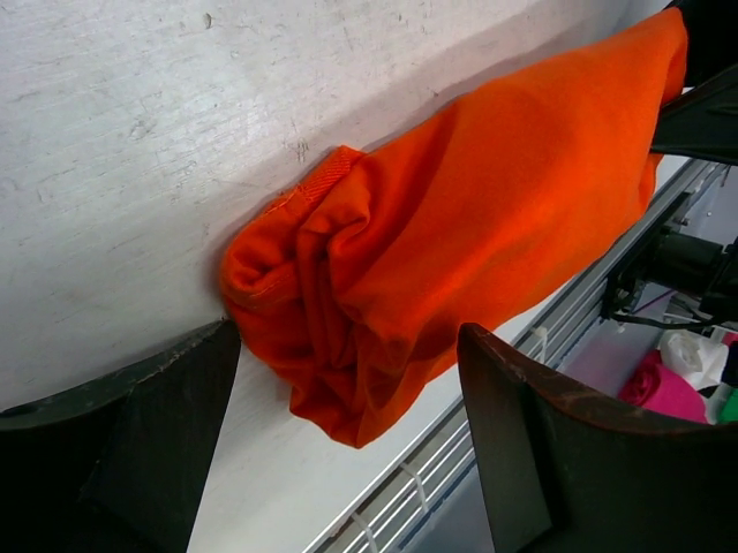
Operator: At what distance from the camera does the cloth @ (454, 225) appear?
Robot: About 5.4 inches.
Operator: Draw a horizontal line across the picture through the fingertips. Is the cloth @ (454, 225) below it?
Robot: No.
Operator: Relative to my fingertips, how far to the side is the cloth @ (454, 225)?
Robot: 1.3 inches right.
